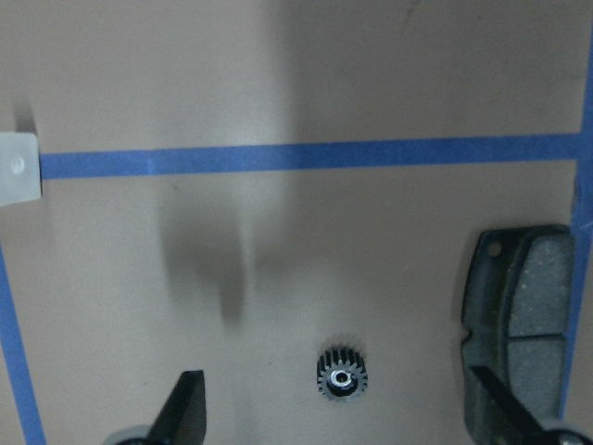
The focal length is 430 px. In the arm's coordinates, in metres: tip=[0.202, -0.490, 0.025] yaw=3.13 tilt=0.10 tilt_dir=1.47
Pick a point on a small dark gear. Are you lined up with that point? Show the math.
Small dark gear: at (343, 377)
Where the gripper would land: (328, 342)
Error right in the picture ≈ 0.006 m
Error up in the picture ≈ -0.016 m
Picture right, in the arm's axes = (cos(yaw), sin(yaw)) = (cos(3.13), sin(3.13)) = (-1.000, 0.012)
Picture up, in the arm's axes = (-sin(yaw), cos(yaw)) = (-0.012, -1.000)
Move = error right × picture right + error up × picture up = 0.006 × (-1.000, 0.012) + (-0.016) × (-0.012, -1.000) = (-0.006, 0.016) m
New position = tip + move = (0.202, -0.490) + (-0.006, 0.016) = (0.196, -0.474) m
Length of the move = √((-0.006)² + 0.016²) = 0.017 m
Lined up (within 0.02 m)? 0.017 < 0.02, so yes
